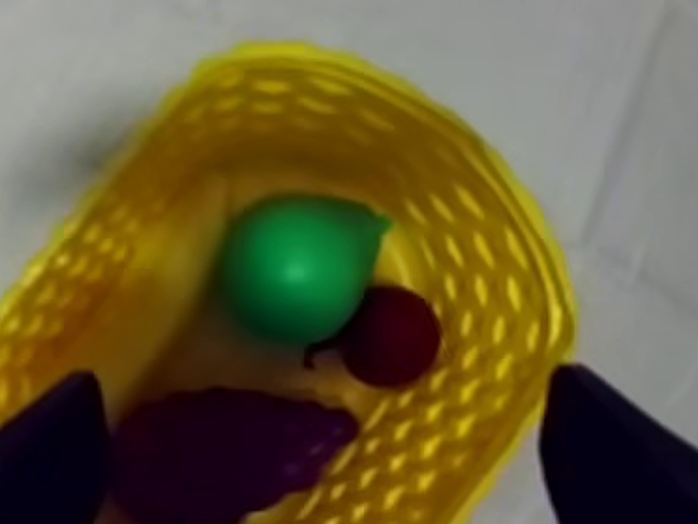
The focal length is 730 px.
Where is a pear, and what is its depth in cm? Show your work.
Pixel: (295, 263)
Edges: (270, 341), (318, 195)
Span in the image = sqrt((318 - 270)^2 + (341 - 195)^2) = 154 px
Physical span: about 6.2 cm
Distance from the camera = focal length * physical span / span in the image = 730 * 6.2 / 154 = 29.4 cm
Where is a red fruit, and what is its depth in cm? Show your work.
Pixel: (393, 337)
Edges: (358, 379), (423, 301)
Span in the image = sqrt((423 - 358)^2 + (379 - 301)^2) = 102 px
Physical span: about 4.5 cm
Distance from the camera = focal length * physical span / span in the image = 730 * 4.5 / 102 = 32.2 cm
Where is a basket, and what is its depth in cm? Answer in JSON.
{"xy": [265, 64], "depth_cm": 23.4}
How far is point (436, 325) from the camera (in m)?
0.314
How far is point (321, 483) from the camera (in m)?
0.313
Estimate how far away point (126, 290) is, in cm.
29.0
